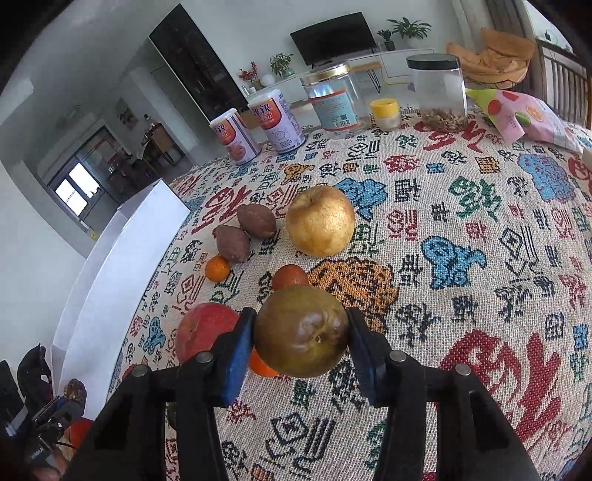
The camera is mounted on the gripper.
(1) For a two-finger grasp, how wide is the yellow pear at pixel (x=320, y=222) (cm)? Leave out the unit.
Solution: 5.9
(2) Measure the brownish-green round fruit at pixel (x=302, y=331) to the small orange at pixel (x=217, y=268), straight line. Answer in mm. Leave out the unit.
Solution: 178
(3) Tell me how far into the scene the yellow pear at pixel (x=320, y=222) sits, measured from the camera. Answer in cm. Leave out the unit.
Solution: 17.4
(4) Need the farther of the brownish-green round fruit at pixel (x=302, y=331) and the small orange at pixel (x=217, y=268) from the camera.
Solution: small orange
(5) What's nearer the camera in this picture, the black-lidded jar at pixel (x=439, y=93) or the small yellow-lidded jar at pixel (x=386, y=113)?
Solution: black-lidded jar
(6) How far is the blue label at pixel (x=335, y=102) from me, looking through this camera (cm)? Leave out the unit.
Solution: 28.9
